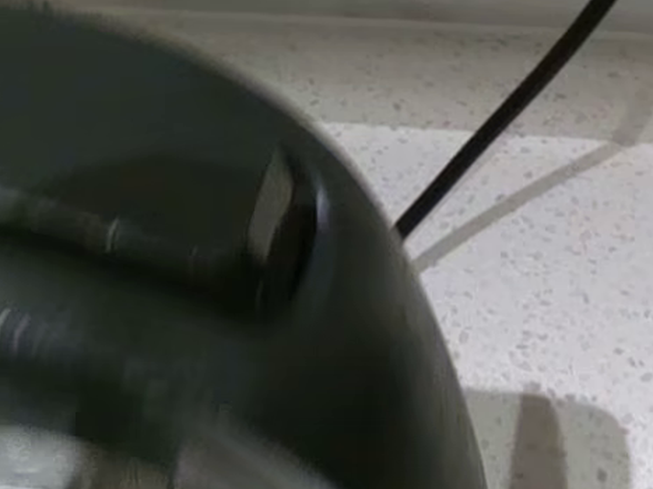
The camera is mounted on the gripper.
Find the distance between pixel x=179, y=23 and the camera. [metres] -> 0.373m
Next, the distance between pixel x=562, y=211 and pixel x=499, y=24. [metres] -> 0.074m
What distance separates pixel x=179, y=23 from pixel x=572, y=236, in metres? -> 0.173m
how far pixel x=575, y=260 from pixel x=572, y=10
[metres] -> 0.090m
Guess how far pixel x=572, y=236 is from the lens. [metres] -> 0.333m
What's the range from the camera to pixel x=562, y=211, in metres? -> 0.341m
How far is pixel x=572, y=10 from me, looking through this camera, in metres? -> 0.324m
